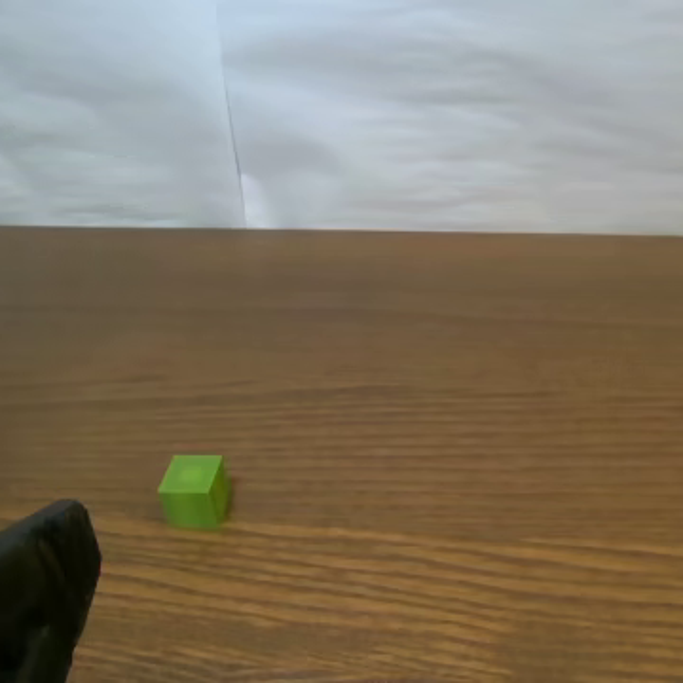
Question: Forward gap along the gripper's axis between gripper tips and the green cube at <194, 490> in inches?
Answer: 6.3 inches

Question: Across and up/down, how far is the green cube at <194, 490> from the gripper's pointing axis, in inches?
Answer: 4.0 inches to the left, 5.2 inches down

